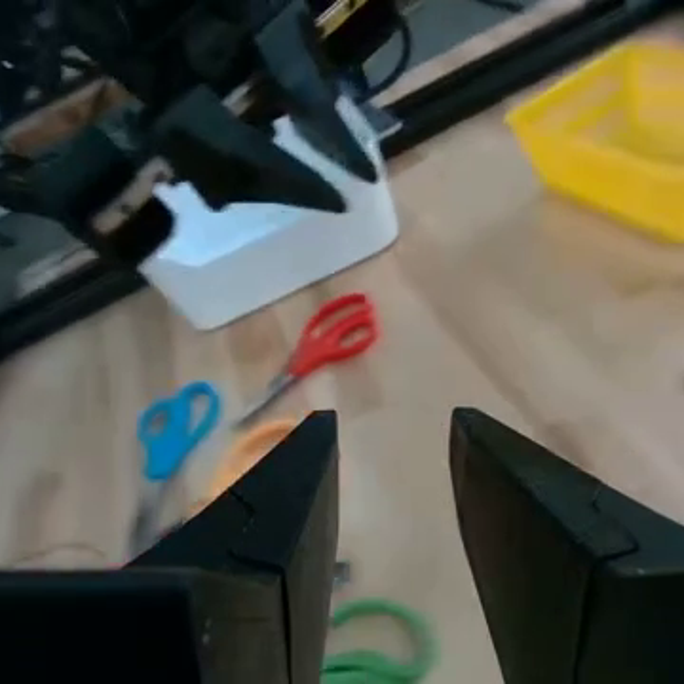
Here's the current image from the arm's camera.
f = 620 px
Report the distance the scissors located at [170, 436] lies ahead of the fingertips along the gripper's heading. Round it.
about 0.25 m
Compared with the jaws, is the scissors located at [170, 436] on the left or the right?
left
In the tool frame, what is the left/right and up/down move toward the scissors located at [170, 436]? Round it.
0.12 m to the left, then 0.14 m down
